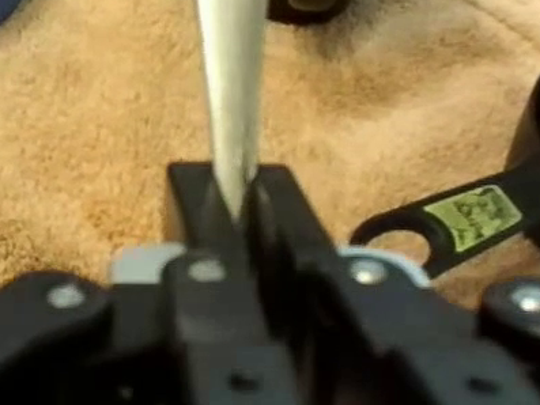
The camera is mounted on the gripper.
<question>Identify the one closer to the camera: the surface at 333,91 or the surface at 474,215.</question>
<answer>The surface at 474,215</answer>
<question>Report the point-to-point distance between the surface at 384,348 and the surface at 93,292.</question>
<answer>3.4 cm</answer>
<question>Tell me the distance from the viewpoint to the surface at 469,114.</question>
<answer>39.9 cm</answer>
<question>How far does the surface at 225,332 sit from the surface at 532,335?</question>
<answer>3.6 cm</answer>
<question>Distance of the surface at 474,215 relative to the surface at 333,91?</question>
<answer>8.7 cm</answer>
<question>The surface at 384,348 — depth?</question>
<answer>11.2 cm</answer>
